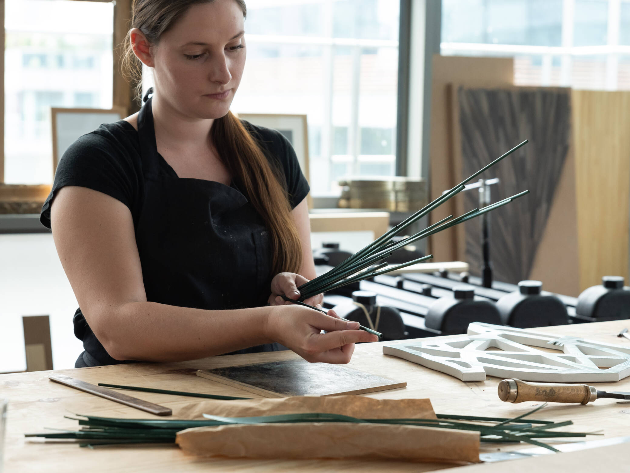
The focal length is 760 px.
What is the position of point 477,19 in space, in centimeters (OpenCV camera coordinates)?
(97, -130, 459)

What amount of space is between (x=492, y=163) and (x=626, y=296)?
5.42 feet

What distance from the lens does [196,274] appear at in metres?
1.67

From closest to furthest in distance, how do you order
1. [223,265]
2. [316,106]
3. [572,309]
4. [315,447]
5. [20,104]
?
1. [315,447]
2. [223,265]
3. [572,309]
4. [20,104]
5. [316,106]

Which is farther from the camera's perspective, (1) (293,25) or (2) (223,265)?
(1) (293,25)

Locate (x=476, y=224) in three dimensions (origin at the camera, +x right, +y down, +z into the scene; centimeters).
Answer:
(93, -7, 443)

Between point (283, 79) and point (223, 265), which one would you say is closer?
point (223, 265)

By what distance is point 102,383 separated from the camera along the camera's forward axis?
1.26 m

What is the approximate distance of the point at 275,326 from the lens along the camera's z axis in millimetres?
1331

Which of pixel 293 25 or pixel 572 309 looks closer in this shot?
pixel 572 309

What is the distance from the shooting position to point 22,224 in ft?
11.9

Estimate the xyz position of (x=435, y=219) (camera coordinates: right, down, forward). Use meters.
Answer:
(0.70, -0.10, 4.44)

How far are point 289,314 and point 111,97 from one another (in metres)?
2.82

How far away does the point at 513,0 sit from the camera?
4686 millimetres

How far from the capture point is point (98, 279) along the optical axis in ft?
4.78

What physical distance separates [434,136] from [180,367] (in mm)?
3228

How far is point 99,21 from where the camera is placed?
3.78m

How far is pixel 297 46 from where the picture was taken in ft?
14.1

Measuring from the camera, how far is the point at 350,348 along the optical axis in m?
1.28

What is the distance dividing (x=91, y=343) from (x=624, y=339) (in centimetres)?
116

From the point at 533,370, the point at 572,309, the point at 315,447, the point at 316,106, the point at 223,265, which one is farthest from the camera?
the point at 316,106

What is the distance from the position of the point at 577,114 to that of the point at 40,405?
425 cm

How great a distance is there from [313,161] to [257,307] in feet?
9.89
